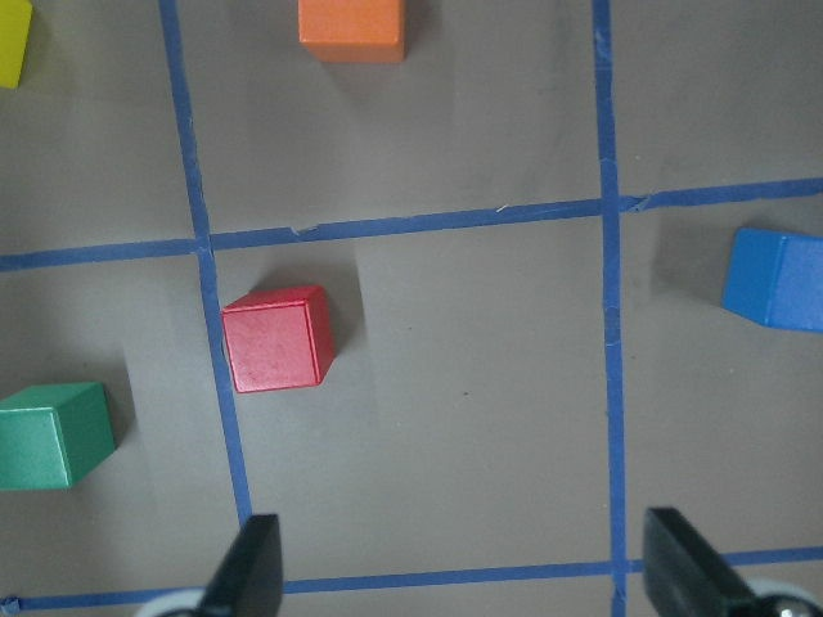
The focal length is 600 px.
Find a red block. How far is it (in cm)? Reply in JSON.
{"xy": [278, 330], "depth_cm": 32.4}
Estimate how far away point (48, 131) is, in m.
0.35
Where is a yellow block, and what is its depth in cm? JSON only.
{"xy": [18, 25], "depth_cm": 33.2}
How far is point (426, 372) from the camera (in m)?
0.38
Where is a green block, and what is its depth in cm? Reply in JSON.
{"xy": [55, 427], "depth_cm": 33.8}
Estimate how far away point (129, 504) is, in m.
0.40
